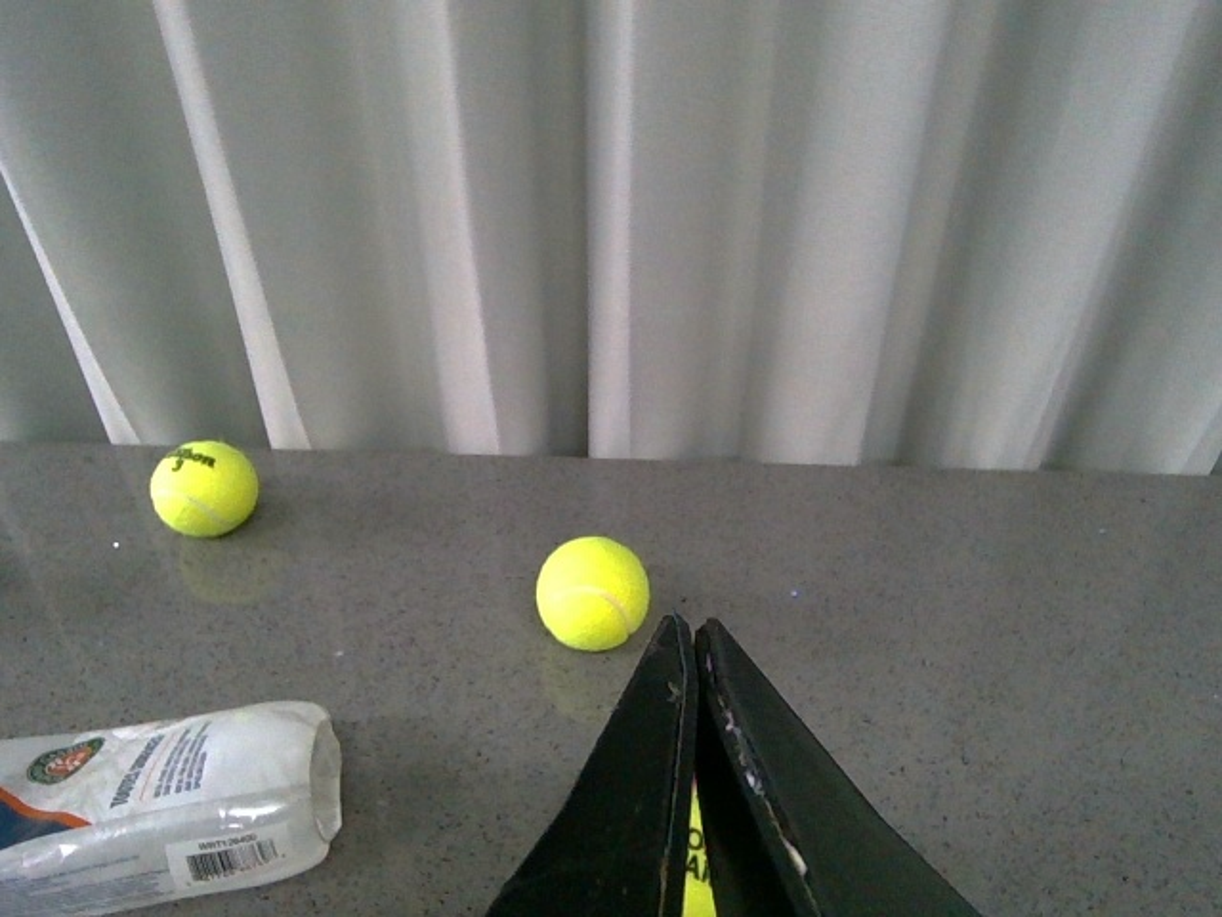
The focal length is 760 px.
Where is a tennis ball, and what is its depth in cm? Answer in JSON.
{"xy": [592, 593], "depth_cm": 43.2}
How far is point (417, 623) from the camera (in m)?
0.487
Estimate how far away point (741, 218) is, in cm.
57.8
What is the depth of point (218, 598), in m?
0.506
